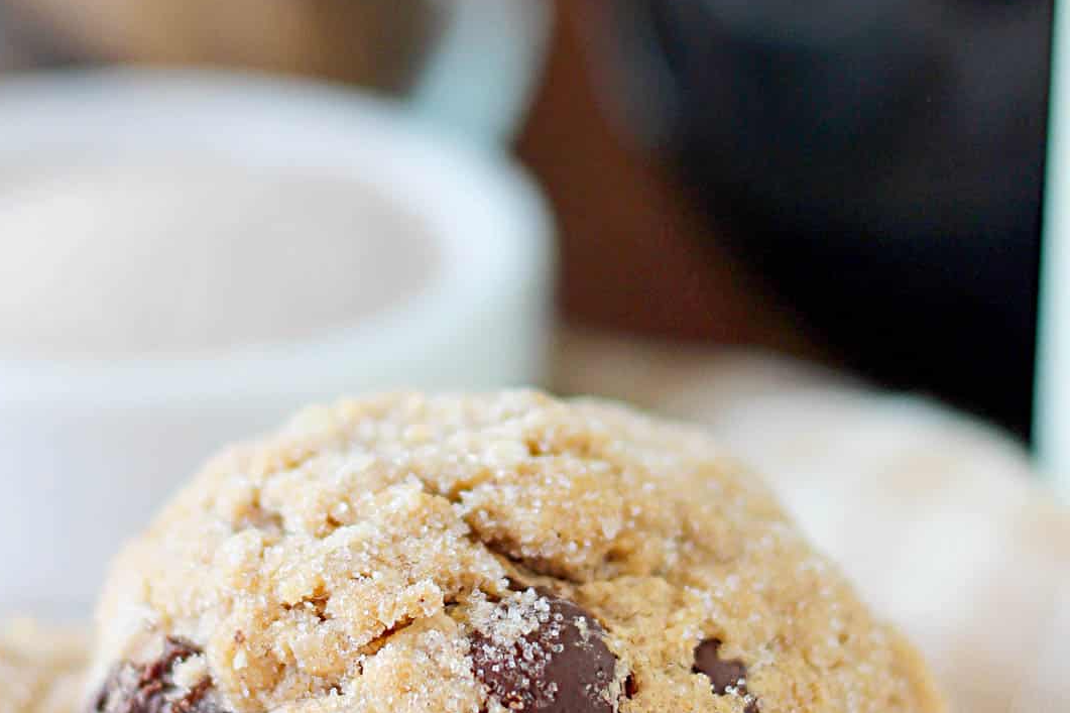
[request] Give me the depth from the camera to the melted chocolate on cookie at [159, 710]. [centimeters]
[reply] 21.4 centimeters
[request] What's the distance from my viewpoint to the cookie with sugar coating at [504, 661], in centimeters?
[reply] 20.5 centimeters
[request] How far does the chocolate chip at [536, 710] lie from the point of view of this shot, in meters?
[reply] 0.203 meters
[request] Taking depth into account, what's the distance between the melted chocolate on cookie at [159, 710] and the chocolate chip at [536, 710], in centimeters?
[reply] 3.0 centimeters
